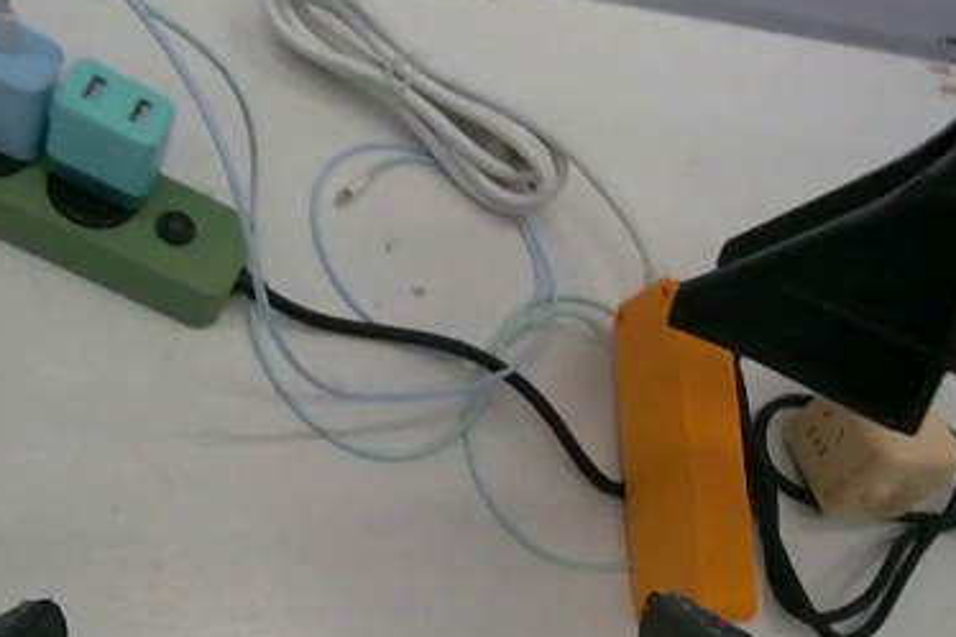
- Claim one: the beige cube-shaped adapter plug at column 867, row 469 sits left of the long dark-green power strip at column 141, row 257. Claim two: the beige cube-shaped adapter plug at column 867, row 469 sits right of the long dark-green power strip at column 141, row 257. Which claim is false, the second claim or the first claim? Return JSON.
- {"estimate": "the first claim"}
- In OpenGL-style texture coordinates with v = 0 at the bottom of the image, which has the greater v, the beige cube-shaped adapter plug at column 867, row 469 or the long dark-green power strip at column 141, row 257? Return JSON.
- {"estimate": "the long dark-green power strip"}
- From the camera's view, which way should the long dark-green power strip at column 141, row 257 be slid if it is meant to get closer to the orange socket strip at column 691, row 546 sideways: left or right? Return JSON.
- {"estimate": "right"}
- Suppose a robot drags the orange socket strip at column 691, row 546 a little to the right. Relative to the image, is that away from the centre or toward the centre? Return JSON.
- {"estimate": "away from the centre"}
